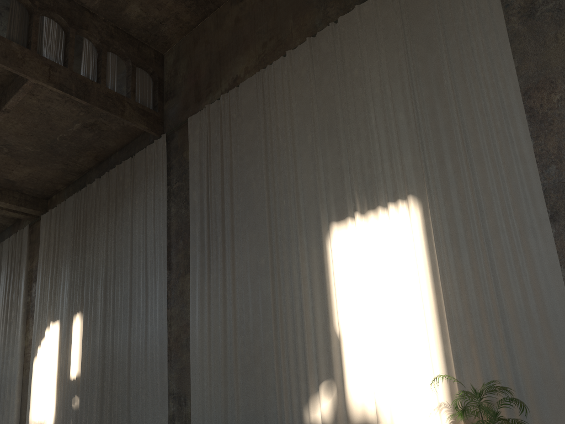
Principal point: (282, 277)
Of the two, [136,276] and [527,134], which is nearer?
[527,134]

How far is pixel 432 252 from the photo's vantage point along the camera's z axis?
25.3 feet

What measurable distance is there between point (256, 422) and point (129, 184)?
328 inches

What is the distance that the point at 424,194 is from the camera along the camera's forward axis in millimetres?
7976

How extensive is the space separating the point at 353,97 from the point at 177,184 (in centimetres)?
562

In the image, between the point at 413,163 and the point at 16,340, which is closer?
the point at 413,163

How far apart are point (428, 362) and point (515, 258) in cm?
198

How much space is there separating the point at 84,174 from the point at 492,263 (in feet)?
46.5

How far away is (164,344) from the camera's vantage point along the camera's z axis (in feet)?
39.2

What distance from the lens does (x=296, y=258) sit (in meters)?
9.57

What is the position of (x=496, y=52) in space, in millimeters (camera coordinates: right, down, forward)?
(3320, -3490, 7529)

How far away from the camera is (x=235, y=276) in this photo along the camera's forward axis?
1063 centimetres

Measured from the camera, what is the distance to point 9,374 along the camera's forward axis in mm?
17622

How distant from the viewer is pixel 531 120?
283 inches

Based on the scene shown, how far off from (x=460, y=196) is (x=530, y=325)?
87.0 inches

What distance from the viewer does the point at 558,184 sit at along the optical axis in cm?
680

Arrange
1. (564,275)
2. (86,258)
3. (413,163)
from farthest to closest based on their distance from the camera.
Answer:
(86,258)
(413,163)
(564,275)

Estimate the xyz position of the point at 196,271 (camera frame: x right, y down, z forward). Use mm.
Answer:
(-2059, -136, 11559)

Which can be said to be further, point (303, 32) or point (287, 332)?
point (303, 32)

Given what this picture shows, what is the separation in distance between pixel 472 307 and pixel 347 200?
3.05 m

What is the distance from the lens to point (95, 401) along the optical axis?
13.5 m

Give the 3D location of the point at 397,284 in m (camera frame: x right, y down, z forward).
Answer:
(1.91, 0.12, 8.06)

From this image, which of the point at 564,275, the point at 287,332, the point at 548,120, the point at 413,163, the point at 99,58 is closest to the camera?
the point at 564,275
